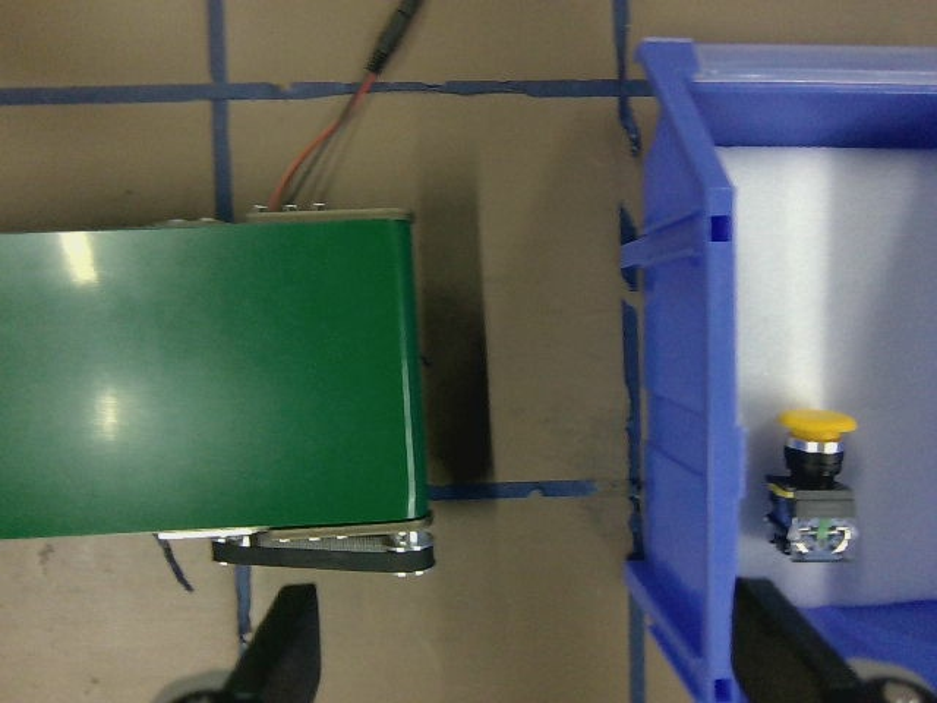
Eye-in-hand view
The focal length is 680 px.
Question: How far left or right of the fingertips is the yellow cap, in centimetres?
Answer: 16.4 right

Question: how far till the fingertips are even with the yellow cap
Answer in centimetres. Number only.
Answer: 19.7

